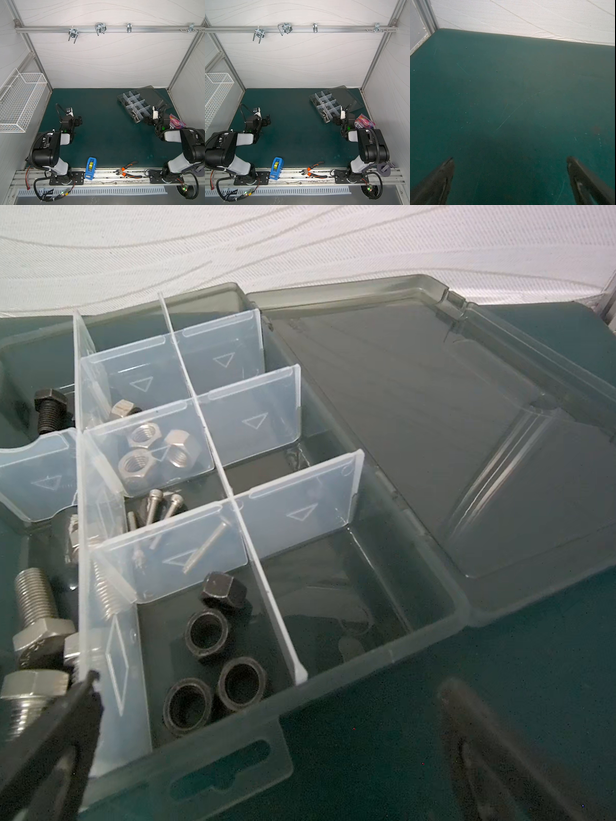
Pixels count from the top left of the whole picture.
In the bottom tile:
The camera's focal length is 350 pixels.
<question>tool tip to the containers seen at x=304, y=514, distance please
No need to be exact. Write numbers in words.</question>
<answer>four inches</answer>
